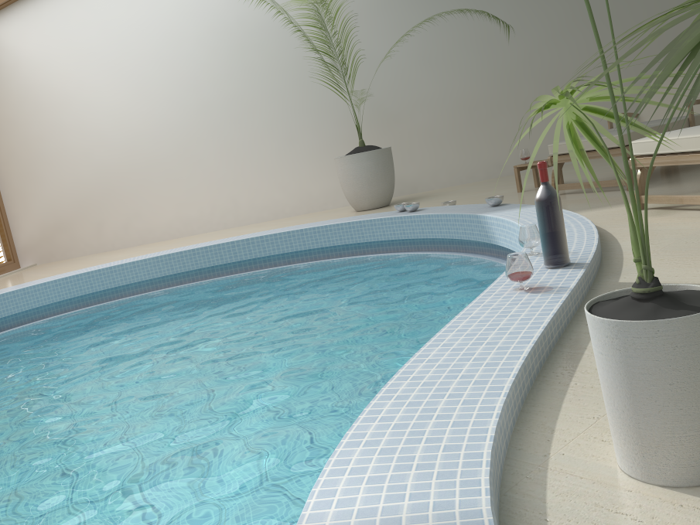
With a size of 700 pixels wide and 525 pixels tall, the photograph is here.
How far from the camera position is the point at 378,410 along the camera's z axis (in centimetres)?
169

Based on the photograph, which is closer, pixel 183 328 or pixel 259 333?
pixel 259 333

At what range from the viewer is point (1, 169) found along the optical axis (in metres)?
8.93

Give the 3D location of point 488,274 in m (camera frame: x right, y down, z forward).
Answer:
(0.90, 0.08, 4.49)

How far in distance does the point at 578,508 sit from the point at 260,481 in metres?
1.19

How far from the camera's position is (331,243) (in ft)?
20.7

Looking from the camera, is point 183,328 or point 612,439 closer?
point 612,439

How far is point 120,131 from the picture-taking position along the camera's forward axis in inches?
345

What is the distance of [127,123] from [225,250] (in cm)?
325

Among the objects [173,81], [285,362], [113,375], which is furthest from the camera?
[173,81]

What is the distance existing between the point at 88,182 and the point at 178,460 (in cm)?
723

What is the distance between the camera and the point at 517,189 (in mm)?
6520

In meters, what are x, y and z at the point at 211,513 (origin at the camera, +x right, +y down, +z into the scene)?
(-0.41, 0.75, 2.05)

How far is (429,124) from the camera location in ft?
28.0

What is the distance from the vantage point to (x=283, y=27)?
27.6 feet

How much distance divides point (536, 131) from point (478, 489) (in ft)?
25.6

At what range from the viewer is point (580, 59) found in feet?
27.3

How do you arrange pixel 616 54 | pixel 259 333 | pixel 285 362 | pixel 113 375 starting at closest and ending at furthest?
pixel 616 54
pixel 285 362
pixel 113 375
pixel 259 333

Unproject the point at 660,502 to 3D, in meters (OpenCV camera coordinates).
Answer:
(0.55, 0.43, 1.24)

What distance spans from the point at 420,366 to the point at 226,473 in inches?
32.0

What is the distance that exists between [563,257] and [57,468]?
7.06ft

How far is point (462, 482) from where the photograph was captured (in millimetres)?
1275

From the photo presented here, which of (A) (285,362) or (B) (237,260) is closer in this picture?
(A) (285,362)
